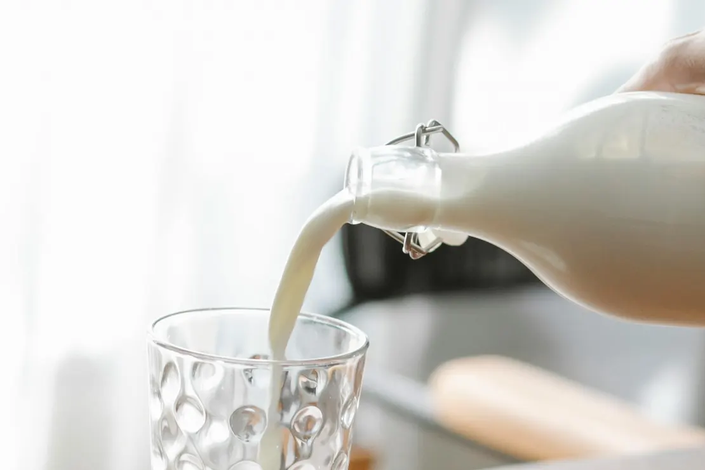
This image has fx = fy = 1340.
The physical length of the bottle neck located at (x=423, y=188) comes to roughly six centimetres.
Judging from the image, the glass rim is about eight centimetres long.
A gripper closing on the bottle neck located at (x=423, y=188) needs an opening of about three centimetres.
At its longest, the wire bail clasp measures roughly five centimetres.
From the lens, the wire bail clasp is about fifty centimetres away.
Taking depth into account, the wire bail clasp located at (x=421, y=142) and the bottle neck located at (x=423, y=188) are three centimetres apart.
